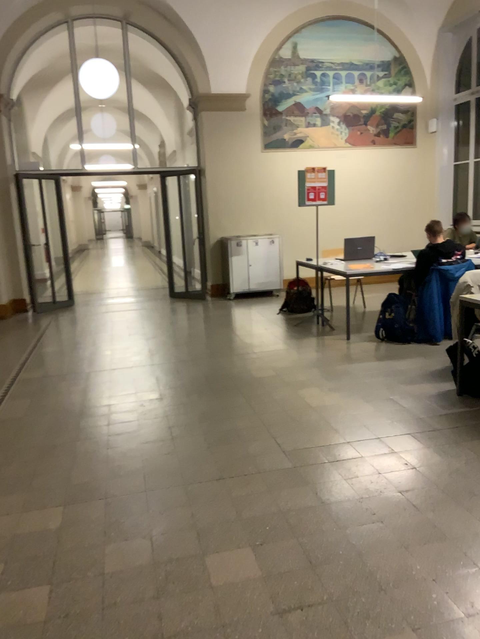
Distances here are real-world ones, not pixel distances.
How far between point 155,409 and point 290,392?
1.02 meters

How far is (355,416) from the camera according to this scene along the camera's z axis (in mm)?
3541

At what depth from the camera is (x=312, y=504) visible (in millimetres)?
2514

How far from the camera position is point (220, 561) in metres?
2.14

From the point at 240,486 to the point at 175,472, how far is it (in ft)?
1.31

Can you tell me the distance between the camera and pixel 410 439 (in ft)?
10.3

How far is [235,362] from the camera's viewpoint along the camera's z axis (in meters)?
4.86

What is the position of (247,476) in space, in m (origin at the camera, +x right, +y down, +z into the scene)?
(0.04, 0.86, 2.81)

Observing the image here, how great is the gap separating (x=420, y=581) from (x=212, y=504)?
3.26ft

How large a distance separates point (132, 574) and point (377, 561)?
3.13 feet

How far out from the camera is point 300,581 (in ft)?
6.56

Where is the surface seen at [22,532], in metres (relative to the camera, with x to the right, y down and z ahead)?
(-0.98, 0.99, 2.43)

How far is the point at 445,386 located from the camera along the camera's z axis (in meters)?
4.01

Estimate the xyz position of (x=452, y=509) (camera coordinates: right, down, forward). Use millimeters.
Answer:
(956, 882, 2400)

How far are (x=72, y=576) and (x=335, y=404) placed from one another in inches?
85.6

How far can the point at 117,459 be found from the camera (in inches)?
121

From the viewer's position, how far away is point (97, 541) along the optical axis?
7.60ft
